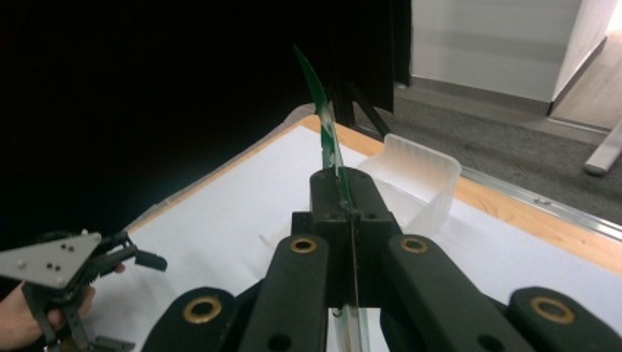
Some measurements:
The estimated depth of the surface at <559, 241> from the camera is 39.6 centimetres.
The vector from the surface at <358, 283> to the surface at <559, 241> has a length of 43.9 centimetres.
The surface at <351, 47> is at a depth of 146.2 centimetres.
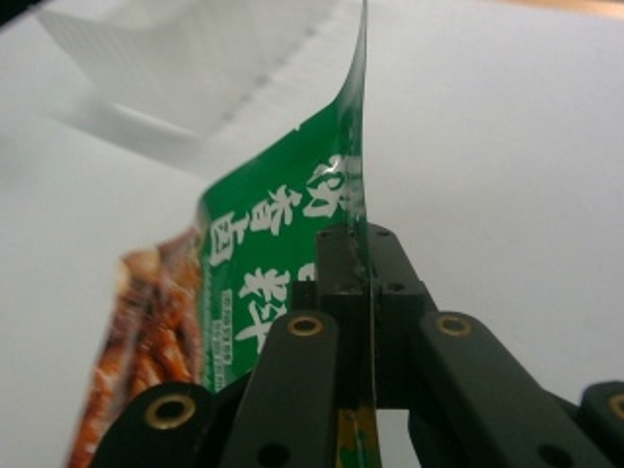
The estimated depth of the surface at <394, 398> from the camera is 8.1 centimetres.
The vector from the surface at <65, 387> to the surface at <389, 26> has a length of 35.8 centimetres.
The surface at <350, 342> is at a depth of 8.2 centimetres.
